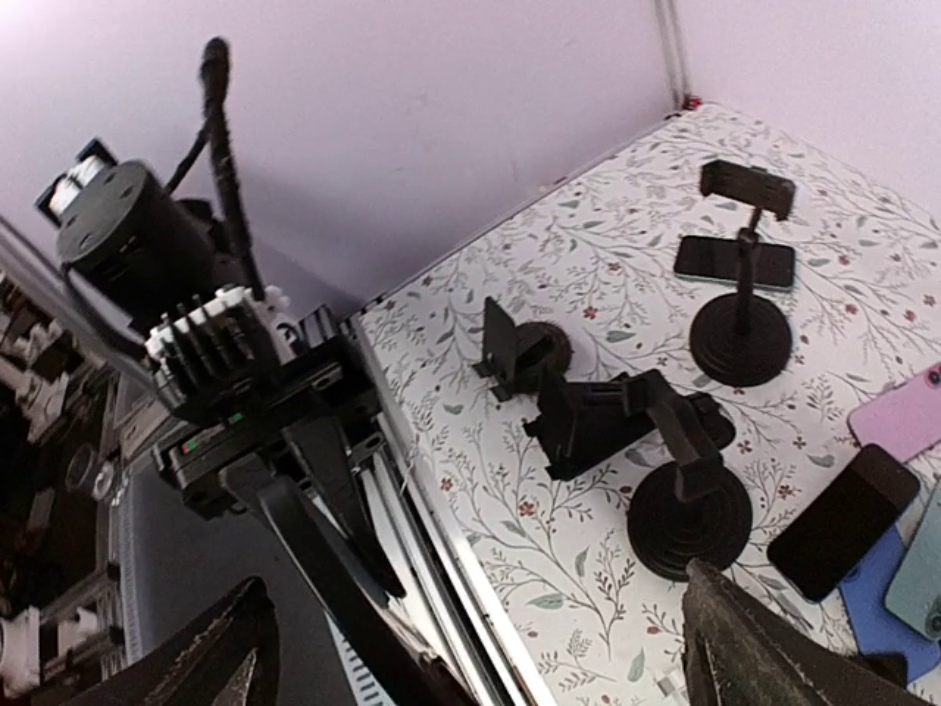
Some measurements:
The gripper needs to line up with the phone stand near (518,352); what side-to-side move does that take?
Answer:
0.045 m to the right
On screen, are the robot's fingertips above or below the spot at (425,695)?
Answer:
above
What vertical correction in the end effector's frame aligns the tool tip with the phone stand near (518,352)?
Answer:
0.125 m down
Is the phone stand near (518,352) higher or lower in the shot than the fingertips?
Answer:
higher
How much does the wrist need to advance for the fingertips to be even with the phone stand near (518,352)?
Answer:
0.384 m
